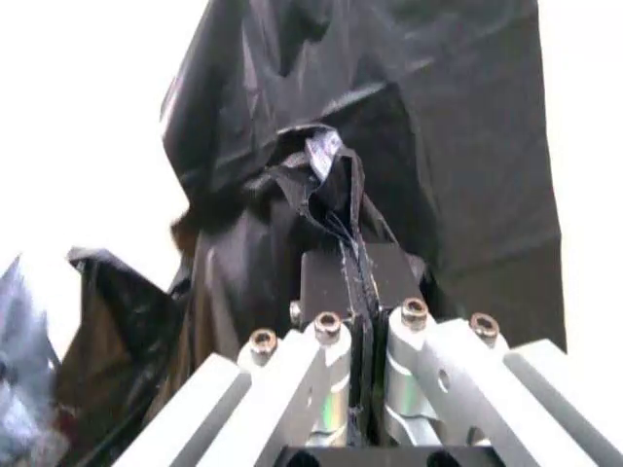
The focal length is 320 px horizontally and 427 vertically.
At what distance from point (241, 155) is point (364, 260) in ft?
0.63

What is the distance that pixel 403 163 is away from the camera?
0.24m

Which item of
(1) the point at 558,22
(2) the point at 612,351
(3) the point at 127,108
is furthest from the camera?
(3) the point at 127,108

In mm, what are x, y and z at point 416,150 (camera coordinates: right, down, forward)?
(81, -49, 237)

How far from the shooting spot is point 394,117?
234mm

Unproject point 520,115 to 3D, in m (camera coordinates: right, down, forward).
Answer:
(0.148, -0.063, 0.218)

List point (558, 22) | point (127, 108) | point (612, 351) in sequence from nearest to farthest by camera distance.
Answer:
point (558, 22) → point (612, 351) → point (127, 108)

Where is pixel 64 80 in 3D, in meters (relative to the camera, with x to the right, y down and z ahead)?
(-0.272, -0.131, 0.349)

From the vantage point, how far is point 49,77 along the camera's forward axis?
0.35 metres

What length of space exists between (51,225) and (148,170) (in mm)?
205

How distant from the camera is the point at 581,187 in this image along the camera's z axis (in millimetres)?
239

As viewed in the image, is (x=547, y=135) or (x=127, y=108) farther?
(x=127, y=108)

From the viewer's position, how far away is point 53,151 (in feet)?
1.28

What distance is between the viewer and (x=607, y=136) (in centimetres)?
22.4

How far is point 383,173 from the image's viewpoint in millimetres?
249

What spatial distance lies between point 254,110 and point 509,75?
0.19 metres

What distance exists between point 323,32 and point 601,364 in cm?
32.3

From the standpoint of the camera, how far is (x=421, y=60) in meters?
0.22

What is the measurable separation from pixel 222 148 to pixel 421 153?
17.0 centimetres

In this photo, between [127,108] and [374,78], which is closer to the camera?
[374,78]

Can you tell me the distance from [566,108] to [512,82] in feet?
0.16

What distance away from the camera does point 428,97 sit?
0.739ft
